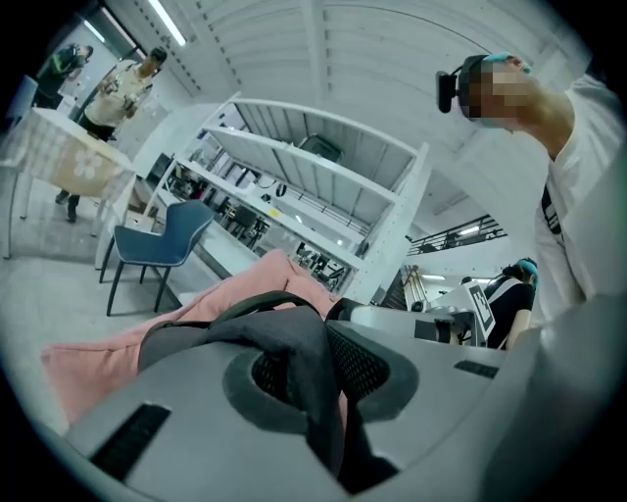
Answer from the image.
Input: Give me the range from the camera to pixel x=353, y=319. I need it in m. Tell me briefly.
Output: In camera coordinates, pixel x=353, y=319 has a depth of 0.11 m.
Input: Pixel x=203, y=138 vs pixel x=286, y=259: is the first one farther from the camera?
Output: yes
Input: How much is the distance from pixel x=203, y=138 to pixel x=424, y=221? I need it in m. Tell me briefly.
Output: From pixel x=203, y=138 to pixel x=424, y=221 it is 9.39 m.
